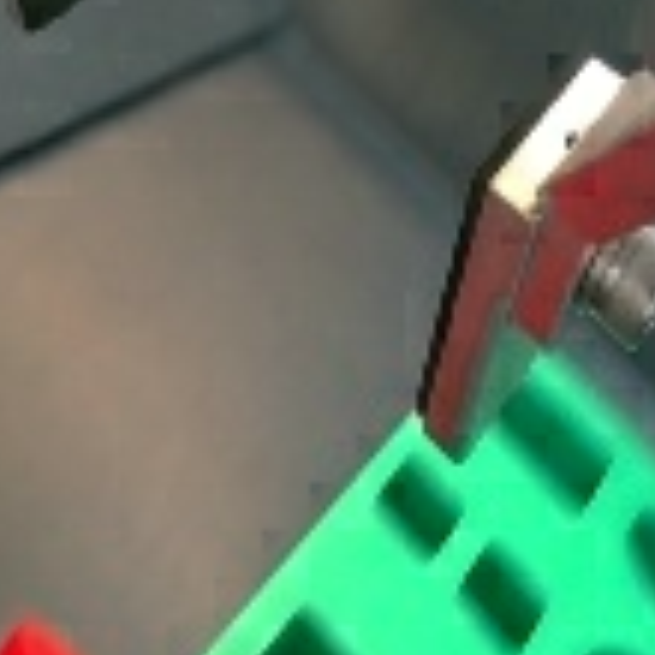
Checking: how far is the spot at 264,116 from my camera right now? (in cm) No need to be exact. Roughly 55 cm.
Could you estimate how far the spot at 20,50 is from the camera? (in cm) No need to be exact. Roughly 46 cm.
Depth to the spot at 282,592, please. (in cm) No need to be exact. Roughly 32 cm.
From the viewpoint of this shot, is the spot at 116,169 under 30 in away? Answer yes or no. Yes.
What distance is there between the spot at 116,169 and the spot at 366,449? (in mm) Roughly 171 mm.
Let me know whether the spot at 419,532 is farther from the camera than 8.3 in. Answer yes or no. Yes.
